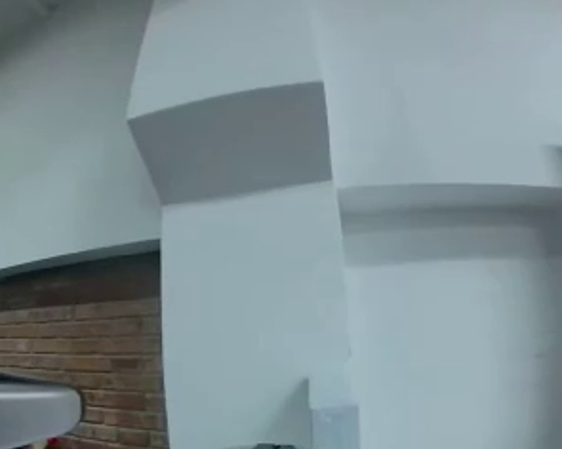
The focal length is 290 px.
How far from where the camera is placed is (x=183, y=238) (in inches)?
25.75

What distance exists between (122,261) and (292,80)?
2.375 ft

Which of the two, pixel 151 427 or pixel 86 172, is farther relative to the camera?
pixel 86 172

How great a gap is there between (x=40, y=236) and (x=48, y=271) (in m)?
0.192

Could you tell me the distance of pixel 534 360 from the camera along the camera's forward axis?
595 millimetres

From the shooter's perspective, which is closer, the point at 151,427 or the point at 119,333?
the point at 151,427

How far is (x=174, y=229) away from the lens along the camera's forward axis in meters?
0.667

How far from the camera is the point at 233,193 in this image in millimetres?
669

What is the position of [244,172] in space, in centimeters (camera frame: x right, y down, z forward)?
(-7.9, -11.6, 64.5)

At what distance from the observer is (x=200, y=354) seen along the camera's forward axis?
0.557 metres

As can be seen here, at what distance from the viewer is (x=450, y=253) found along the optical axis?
732mm

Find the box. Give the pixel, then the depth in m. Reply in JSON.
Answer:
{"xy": [330, 429], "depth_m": 0.261}

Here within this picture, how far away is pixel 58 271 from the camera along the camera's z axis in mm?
902

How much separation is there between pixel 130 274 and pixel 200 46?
668 mm

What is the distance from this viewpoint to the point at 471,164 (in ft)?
2.126

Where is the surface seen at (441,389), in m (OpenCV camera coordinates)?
(0.431, 0.414, 0.614)

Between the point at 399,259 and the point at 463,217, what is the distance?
23.9cm

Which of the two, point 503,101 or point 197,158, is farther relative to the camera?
point 503,101
